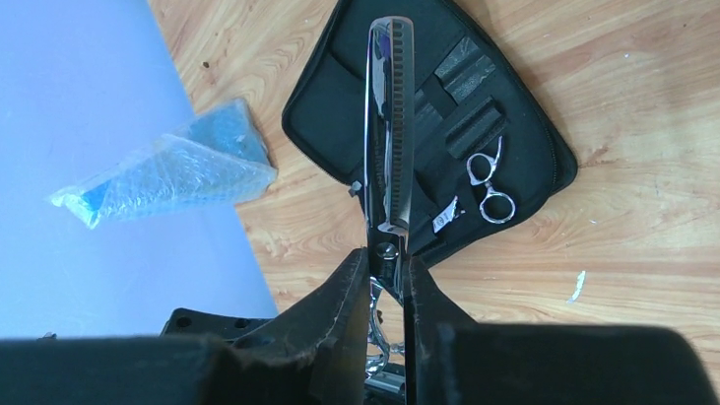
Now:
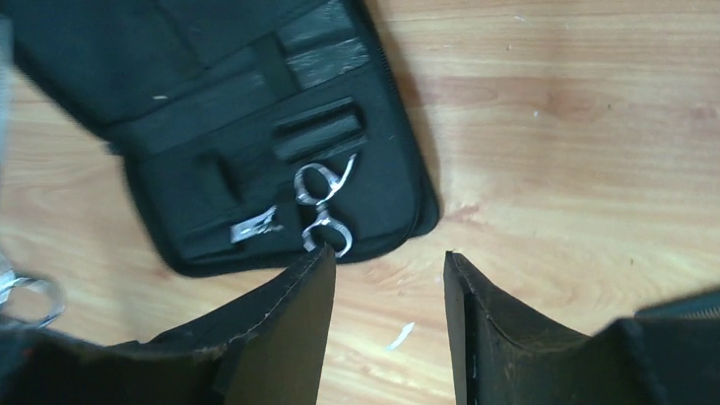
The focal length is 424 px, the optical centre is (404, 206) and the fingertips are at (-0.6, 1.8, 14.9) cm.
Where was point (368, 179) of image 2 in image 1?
[516, 152]
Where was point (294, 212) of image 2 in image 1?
[471, 196]
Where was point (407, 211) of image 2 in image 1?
[548, 168]
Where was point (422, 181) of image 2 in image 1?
[555, 140]
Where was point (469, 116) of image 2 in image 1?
[577, 78]
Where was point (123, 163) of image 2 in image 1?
[359, 200]
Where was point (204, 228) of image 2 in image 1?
[415, 230]
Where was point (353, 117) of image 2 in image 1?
[494, 109]
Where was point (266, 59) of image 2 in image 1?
[432, 93]
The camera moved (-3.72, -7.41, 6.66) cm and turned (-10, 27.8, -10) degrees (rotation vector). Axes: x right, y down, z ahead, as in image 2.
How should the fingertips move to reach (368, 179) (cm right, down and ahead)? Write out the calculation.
In image 1: (516, 152)
Lens distortion: small
With the camera's turn undone = (516, 152) rotated by (10, -27.8, 10) degrees = (322, 77)
Disparity in y = 77 - 179 = -102 px
Pixels from centre = 77 - 206 = -129 px
Depth = (focal length · move down - pixels from centre · move ahead) / disparity = (424 · (-7.41) - (-129) · 6.66) / (-102) = (-3141.84 - (-859.14)) / (-102) = -2282.7 / (-102) = 22.4 cm
Right of the camera = (x - centre x) · depth / focal length = (368 - 404) · 22.4 / 424 = -1.9 cm
Down from the camera = (y - centre y) · depth / focal length = (179 - 206) · 22.4 / 424 = -1.4 cm
Offset = (right, down, depth) - fingertips = (-1.9, -1.4, 22.4) - (-0.6, 1.8, 14.9) = (-1.3, -3.2, 7.5) cm
Is that point where the fingertips would close? no
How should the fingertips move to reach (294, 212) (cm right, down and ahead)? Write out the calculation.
In image 1: (471, 196)
Lens distortion: small
With the camera's turn undone = (471, 196) rotated by (10, -27.8, 10) degrees = (267, 111)
Disparity in y = 111 - 212 = -101 px
Pixels from centre = 111 - 206 = -95 px
Depth = (focal length · move down - pixels from centre · move ahead) / disparity = (424 · (-7.41) - (-95) · 6.66) / (-101) = (-3141.84 - (-632.7)) / (-101) = -2509.14 / (-101) = 24.8 cm
Right of the camera = (x - centre x) · depth / focal length = (294 - 404) · 24.8 / 424 = -6.4 cm
Down from the camera = (y - centre y) · depth / focal length = (212 - 206) · 24.8 / 424 = 0.4 cm
Offset = (right, down, depth) - fingertips = (-6.4, 0.4, 24.8) - (-0.6, 1.8, 14.9) = (-5.8, -1.4, 9.9) cm
Is that point where the fingertips would close? no
